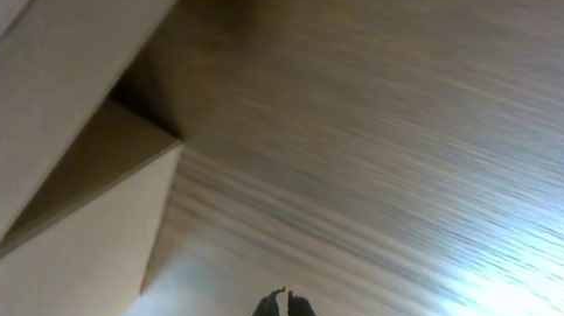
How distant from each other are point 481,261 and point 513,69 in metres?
0.076

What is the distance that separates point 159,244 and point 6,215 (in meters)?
0.104

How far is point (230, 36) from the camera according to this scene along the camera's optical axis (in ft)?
0.494

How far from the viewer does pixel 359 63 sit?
13.6cm

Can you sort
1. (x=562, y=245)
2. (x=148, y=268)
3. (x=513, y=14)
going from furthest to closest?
(x=148, y=268)
(x=562, y=245)
(x=513, y=14)

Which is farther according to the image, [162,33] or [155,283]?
[155,283]

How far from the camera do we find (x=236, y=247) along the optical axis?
19.6 cm

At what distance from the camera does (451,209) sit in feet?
0.475

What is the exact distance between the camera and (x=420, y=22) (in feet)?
0.406

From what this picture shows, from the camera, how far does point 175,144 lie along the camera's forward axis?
17.9cm

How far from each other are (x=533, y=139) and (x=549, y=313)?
2.98 inches

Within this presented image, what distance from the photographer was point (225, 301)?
0.217 metres

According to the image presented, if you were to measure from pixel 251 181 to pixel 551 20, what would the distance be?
0.124 meters

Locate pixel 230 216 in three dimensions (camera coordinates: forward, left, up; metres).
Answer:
(0.188, 0.026, -0.029)

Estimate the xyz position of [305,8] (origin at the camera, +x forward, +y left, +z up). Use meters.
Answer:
(0.136, -0.008, 0.052)

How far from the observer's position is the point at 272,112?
0.157 m

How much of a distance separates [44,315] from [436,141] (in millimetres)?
174

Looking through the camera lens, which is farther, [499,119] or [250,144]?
[250,144]

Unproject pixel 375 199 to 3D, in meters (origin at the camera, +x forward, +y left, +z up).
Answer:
(0.155, -0.038, -0.017)

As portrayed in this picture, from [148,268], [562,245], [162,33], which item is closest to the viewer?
[562,245]

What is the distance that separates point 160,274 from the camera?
0.230 metres

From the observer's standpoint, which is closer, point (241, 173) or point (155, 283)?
point (241, 173)

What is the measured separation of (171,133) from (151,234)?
66mm
